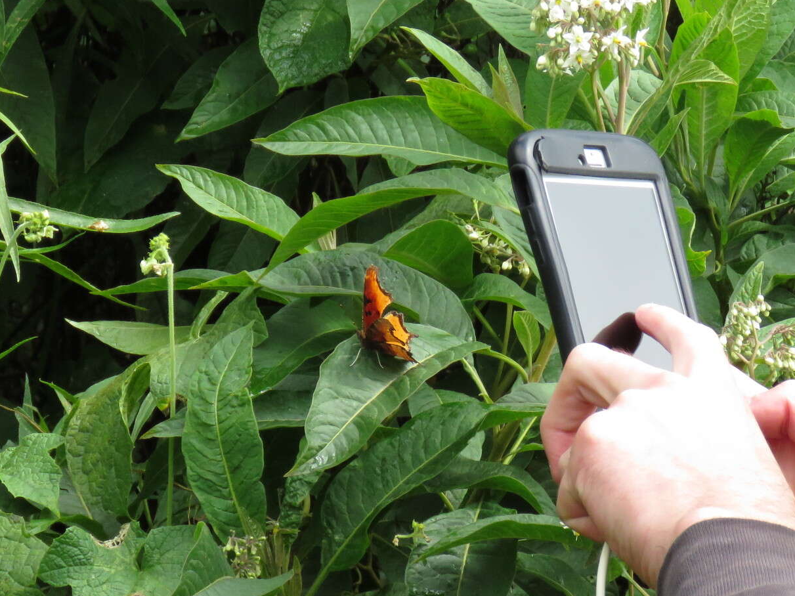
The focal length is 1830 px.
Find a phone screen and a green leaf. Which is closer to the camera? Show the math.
Phone screen: at (613, 251), depth ≈ 88.5 cm
Green leaf: at (378, 134), depth ≈ 101.8 cm
Depths: 88.5 < 101.8
Answer: phone screen
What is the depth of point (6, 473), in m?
0.920
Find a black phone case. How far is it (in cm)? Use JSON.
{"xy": [537, 209], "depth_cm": 86.3}
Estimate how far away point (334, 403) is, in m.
0.908
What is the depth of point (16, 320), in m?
1.329
